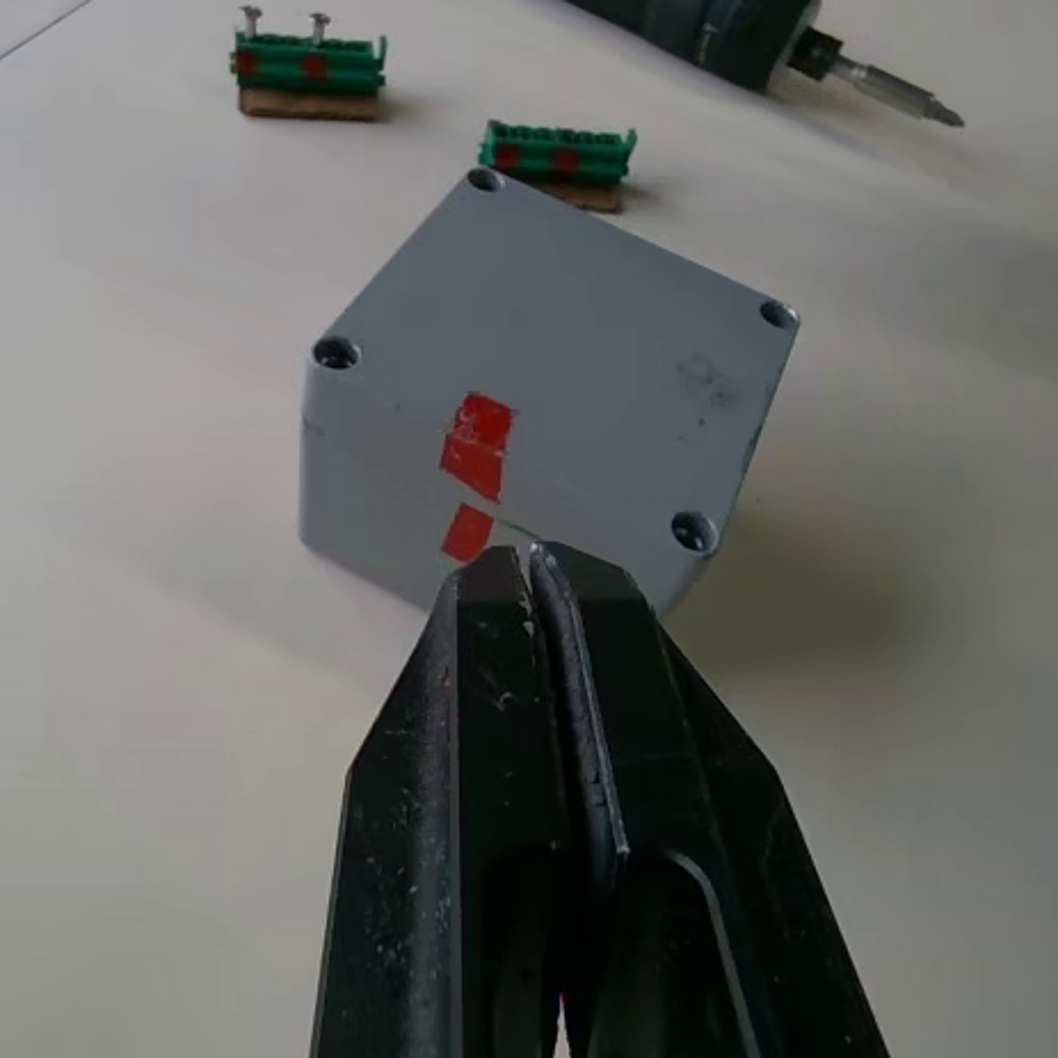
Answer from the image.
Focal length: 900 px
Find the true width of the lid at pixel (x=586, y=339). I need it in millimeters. 78 millimeters
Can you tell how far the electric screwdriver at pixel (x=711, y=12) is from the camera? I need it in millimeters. 328 millimeters
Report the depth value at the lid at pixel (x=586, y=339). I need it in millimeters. 173 millimeters
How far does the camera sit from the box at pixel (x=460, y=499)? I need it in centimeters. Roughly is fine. 17 centimeters
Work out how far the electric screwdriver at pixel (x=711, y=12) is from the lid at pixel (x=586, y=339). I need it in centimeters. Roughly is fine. 23 centimeters
